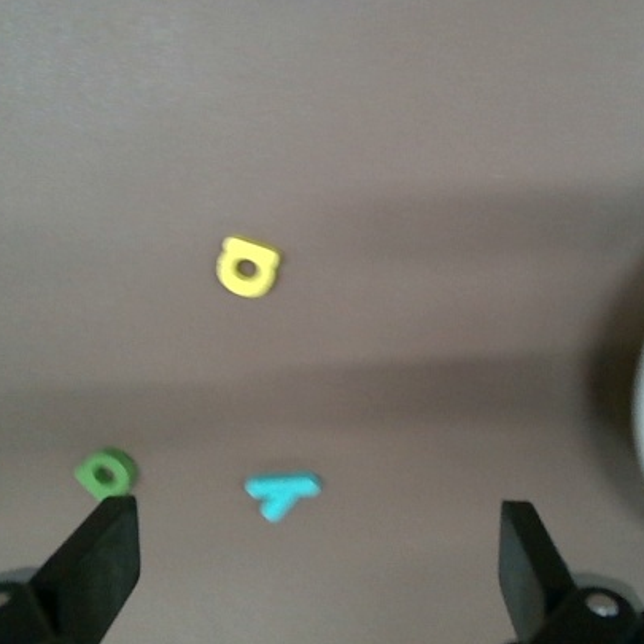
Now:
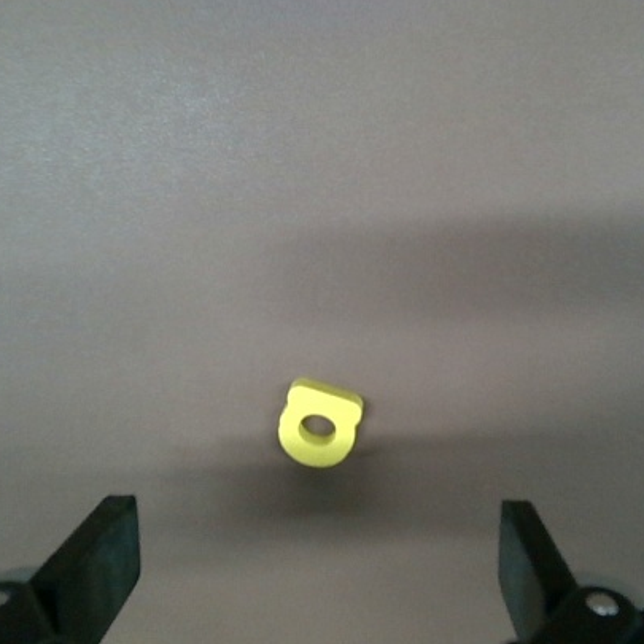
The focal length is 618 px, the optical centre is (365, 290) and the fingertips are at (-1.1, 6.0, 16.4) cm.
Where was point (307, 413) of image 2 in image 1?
[238, 258]
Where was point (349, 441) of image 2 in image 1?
[271, 279]
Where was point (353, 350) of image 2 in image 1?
[273, 216]
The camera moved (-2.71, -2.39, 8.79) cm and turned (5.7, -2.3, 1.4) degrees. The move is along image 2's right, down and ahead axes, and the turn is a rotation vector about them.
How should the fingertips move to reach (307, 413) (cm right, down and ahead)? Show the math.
Same point in image 1: (238, 258)
Lens distortion: small
Corrected for the turn = (238, 258) rotated by (-5.7, 2.3, -1.4) degrees = (264, 322)
Shift in y = 322 - 413 = -91 px
Pixels from centre = 322 - 290 = 32 px
Depth = (focal length × move down - pixels from centre × move ahead) / shift = (618 × (-2.39) - 32 × 8.79) / (-91) = (-1477.02 - 281.28) / (-91) = -1758.3 / (-91) = 19.3 cm
Right of the camera = (x - centre x) × depth / focal length = (307 - 365) × 19.3 / 618 = -1.8 cm
Down from the camera = (y - centre y) × depth / focal length = (413 - 290) × 19.3 / 618 = 3.8 cm
From the fingertips = (right, down, depth) - fingertips = (-1.8, 3.8, 19.3) - (-1.1, 6.0, 16.4) = (-0.7, -2.2, 2.9) cm
Between the fingers? no
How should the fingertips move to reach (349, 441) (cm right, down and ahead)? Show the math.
Same point in image 1: (271, 279)
Lens distortion: small
Corrected for the turn = (271, 279) rotated by (-5.7, 2.3, -1.4) degrees = (296, 342)
Shift in y = 342 - 441 = -99 px
Pixels from centre = 342 - 290 = 52 px
Depth = (focal length × move down - pixels from centre × move ahead) / shift = (618 × (-2.39) - 52 × 8.79) / (-99) = (-1477.02 - 457.08) / (-99) = -1934.1 / (-99) = 19.5 cm
Right of the camera = (x - centre x) × depth / focal length = (349 - 365) × 19.5 / 618 = -0.5 cm
Down from the camera = (y - centre y) × depth / focal length = (441 - 290) × 19.5 / 618 = 4.8 cm
From the fingertips = (right, down, depth) - fingertips = (-0.5, 4.8, 19.5) - (-1.1, 6.0, 16.4) = (0.6, -1.2, 3.1) cm
Between the fingers? no
